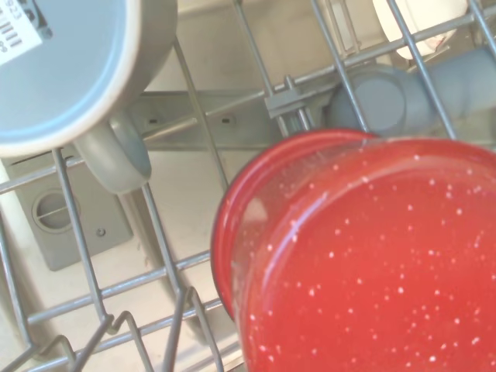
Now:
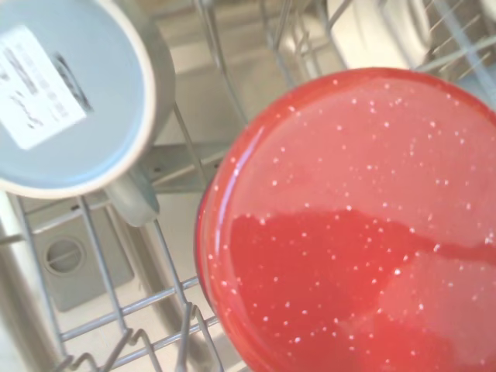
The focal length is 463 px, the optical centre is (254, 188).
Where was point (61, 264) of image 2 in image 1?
[53, 220]
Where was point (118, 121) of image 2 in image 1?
[88, 52]
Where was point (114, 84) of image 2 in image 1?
out of view
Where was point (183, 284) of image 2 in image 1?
[178, 264]
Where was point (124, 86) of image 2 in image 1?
[95, 1]
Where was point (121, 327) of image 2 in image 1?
[99, 313]
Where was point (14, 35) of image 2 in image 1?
out of view
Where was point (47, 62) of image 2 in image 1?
out of view
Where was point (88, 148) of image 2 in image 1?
[46, 89]
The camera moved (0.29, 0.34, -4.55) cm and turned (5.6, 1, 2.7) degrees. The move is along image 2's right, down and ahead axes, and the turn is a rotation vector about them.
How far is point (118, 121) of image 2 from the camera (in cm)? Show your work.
In image 1: (88, 52)
Lens distortion: small
With the camera's turn undone = (88, 52) rotated by (-5.6, -1, -2.7) degrees = (78, 107)
Parallax in x = 78 − 118 = -40 px
Pixels from centre = 78 − 254 = -176 px
Depth = (focal length × move right − pixels from centre × move ahead) / parallax = (463 × 0.29 − (-176) × (-4.55)) / (-40) = (134.27 − 800.8) / (-40) = -666.53 / (-40) = 16.7 cm
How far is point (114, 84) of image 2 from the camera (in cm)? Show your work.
In image 1: out of view, so can't triangulate
Depth ≈ 16.3 cm
